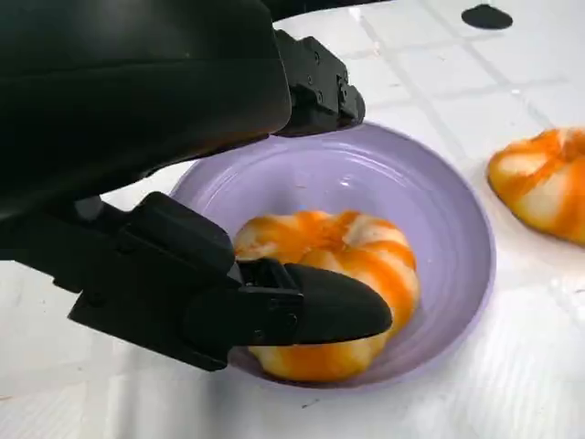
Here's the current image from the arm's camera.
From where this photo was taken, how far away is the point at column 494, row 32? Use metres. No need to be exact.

Somewhere near 0.40 metres.

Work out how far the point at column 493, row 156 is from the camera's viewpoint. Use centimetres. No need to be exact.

Maybe 27 centimetres.

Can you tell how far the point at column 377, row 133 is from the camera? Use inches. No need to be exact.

The depth is 10 inches.

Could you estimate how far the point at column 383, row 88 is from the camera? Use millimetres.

It's roughly 343 millimetres from the lens.

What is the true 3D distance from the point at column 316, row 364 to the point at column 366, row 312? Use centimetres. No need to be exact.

Somewhere around 5 centimetres.

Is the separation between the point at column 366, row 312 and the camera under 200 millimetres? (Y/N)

Y

